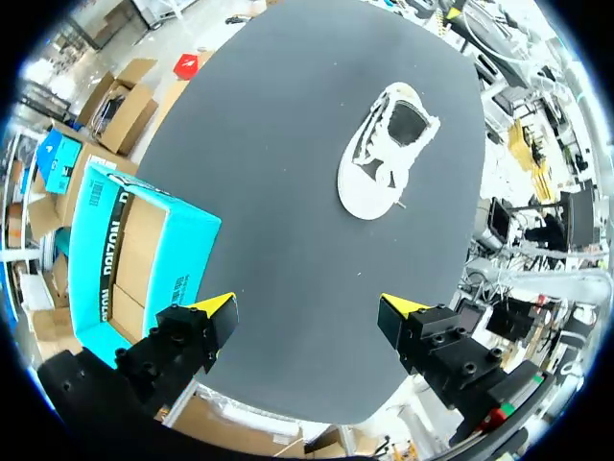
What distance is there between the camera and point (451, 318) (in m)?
0.06

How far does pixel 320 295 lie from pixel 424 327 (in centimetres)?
25.7

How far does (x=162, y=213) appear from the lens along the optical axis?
293mm

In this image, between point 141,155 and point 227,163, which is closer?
point 227,163

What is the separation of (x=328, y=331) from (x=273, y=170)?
27.9 centimetres

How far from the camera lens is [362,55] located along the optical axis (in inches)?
12.86

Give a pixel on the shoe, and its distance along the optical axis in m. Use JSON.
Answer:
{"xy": [386, 150], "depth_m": 0.240}

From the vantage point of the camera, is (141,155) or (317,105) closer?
(317,105)

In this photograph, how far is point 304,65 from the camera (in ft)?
1.04

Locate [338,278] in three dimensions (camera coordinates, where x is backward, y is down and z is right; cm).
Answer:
(-30.9, 8.3, 4.6)

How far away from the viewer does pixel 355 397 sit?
30.3cm

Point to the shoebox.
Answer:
(125,251)

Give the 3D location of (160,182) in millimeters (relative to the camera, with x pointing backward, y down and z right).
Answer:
(-298, -78, -275)

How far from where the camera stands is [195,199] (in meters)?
0.30

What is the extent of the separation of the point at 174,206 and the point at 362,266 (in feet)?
0.91

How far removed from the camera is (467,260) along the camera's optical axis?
964 millimetres

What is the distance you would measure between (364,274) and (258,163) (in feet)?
0.80

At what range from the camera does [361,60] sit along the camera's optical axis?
0.33 m

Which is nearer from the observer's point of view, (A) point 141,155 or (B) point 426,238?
(B) point 426,238
